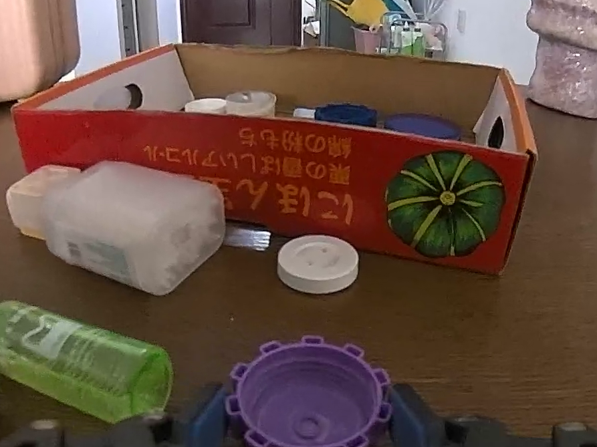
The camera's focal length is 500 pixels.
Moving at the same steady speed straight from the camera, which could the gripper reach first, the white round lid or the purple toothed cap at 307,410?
The purple toothed cap.
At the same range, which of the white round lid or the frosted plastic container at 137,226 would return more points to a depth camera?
The frosted plastic container.
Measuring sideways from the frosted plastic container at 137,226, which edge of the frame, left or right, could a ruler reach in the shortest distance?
Left.
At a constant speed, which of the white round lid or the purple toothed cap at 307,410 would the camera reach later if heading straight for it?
The white round lid.
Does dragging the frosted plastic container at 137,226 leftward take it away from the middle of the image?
Yes.
